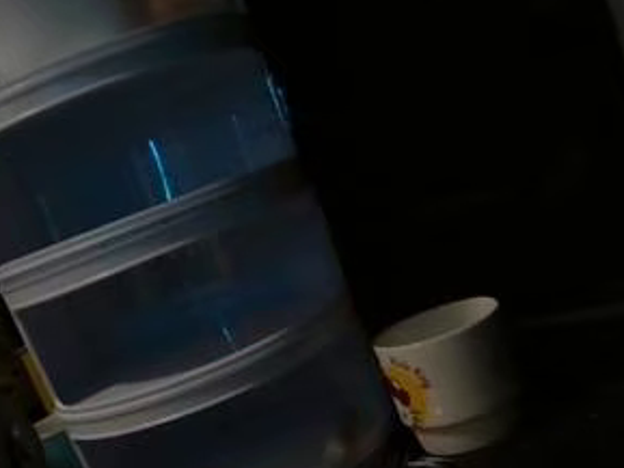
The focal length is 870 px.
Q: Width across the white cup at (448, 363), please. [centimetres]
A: 7.8 centimetres.
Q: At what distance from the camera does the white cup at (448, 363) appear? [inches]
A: 21.4 inches.
